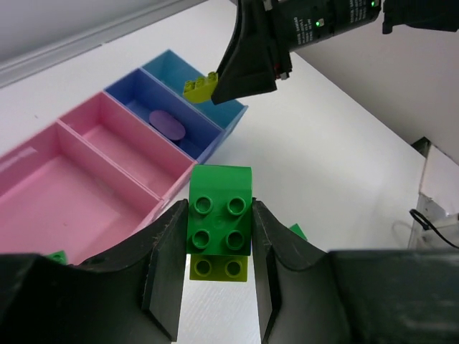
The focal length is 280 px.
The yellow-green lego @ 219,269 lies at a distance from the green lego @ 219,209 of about 3.1 cm.
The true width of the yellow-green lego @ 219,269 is 1.3 cm.
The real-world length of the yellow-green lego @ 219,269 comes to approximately 2.9 cm.
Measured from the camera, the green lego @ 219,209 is 14.0 cm away.
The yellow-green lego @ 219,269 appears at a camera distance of 14.3 cm.
